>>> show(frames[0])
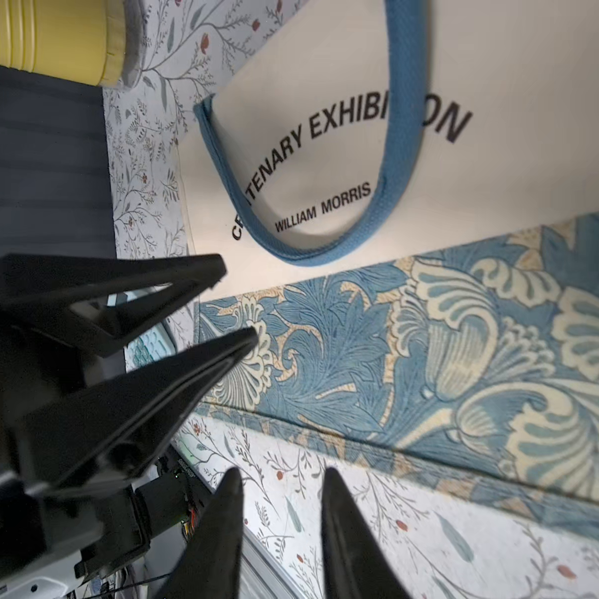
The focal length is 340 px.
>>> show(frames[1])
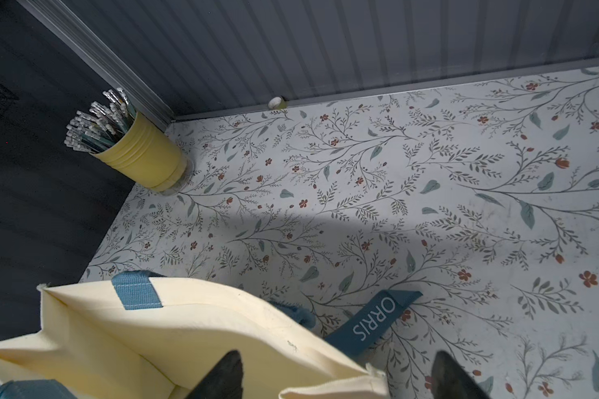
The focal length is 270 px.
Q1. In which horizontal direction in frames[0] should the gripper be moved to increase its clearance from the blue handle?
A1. Left.

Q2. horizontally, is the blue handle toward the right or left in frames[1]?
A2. Left.

